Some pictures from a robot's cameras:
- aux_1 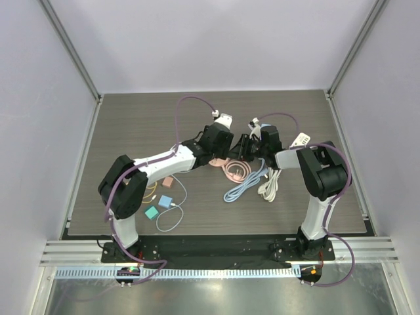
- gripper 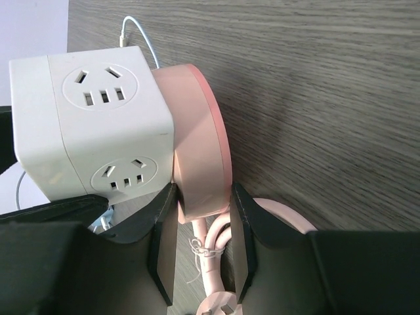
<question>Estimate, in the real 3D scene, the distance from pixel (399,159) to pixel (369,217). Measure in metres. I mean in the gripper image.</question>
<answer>My estimate is 0.029 m.</answer>
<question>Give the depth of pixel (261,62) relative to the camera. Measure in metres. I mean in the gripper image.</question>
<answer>Roughly 0.157 m from the viewpoint.</answer>
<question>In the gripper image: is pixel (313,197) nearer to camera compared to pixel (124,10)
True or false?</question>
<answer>True</answer>
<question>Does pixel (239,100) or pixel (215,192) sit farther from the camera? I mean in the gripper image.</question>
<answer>Farther: pixel (239,100)</answer>
